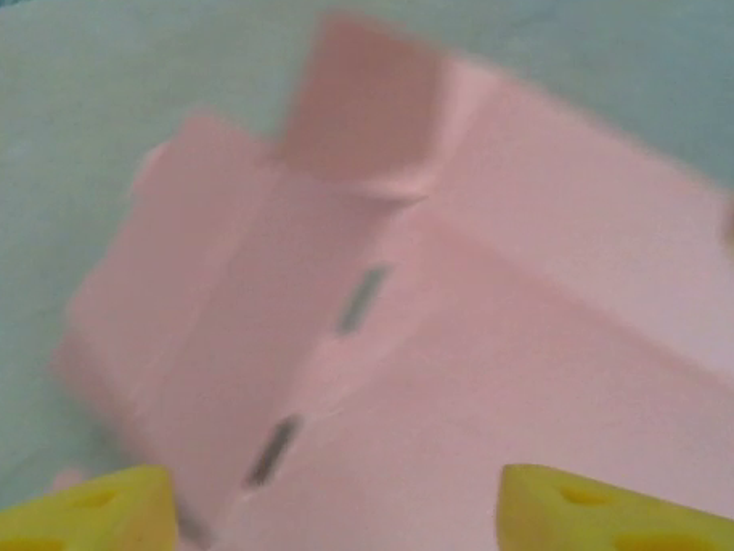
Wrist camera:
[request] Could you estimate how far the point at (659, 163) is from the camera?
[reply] Roughly 0.144 meters.
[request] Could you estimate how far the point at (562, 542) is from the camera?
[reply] Roughly 0.072 meters.
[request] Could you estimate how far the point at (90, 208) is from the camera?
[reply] Roughly 0.273 meters.
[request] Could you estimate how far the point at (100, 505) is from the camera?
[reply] Roughly 0.077 meters.
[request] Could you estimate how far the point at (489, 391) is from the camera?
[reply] Roughly 0.164 meters.
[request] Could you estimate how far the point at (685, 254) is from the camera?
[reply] Roughly 0.149 meters.
